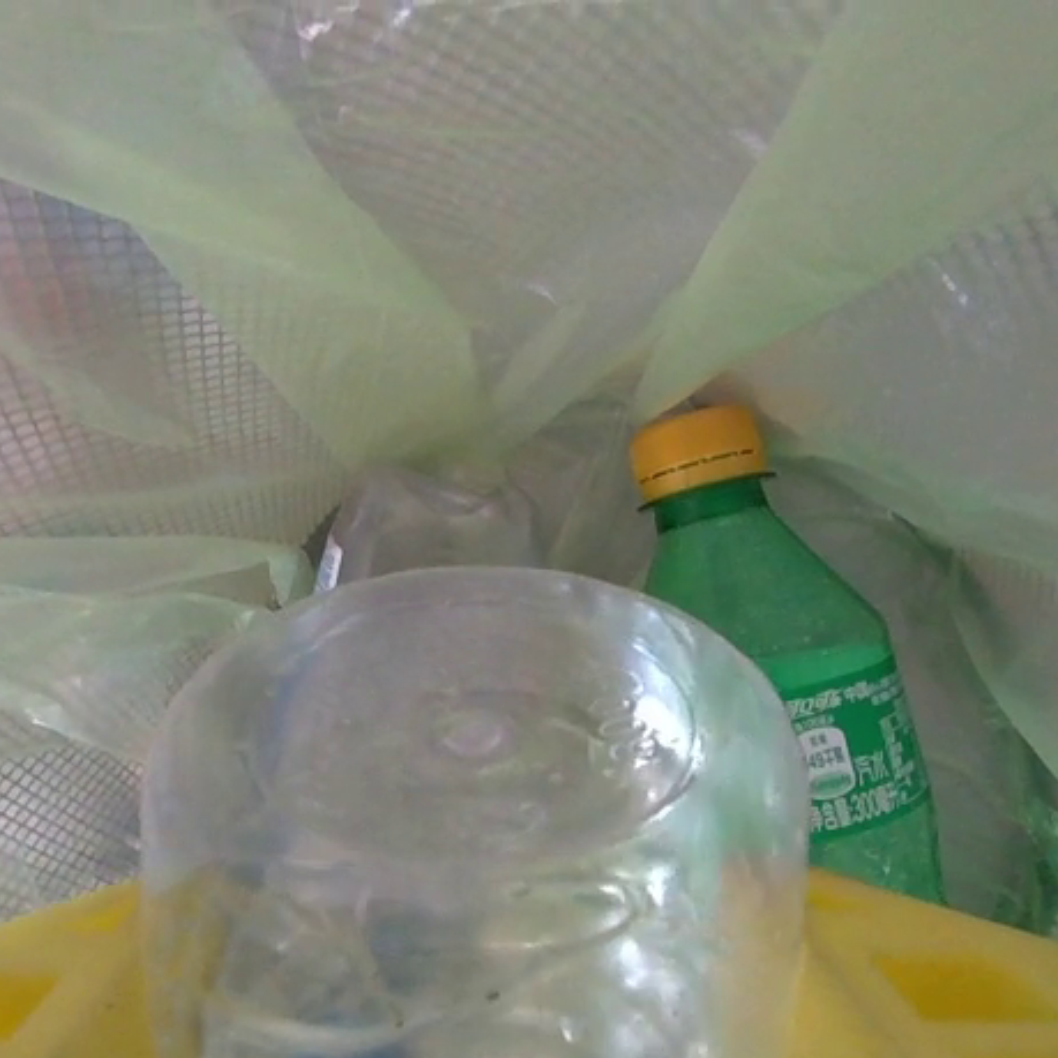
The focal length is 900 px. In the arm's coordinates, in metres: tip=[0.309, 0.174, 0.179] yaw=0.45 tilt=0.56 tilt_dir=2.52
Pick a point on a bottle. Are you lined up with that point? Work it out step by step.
Bottle: at (729, 563)
Spot straight below the gripper: (463, 906)
Error right in the picture ≈ 0.029 m
Error up in the picture ≈ 0.038 m
Picture right, in the arm's axes = (cos(yaw), sin(yaw)) = (cos(0.45), sin(0.45)) = (0.900, 0.435)
Picture up, in the arm's axes = (-sin(yaw), cos(yaw)) = (-0.435, 0.900)
Move = error right · picture right + error up · picture up = 0.029 · (0.900, 0.435) + 0.038 · (-0.435, 0.900) = (0.010, 0.047) m
New position = tip + move = (0.309, 0.174) + (0.010, 0.047) = (0.319, 0.221) m
Length of the move = √(0.010² + 0.047²) = 0.048 m
Lined up (within 0.02 m)? 0.048 ≥ 0.02, so no
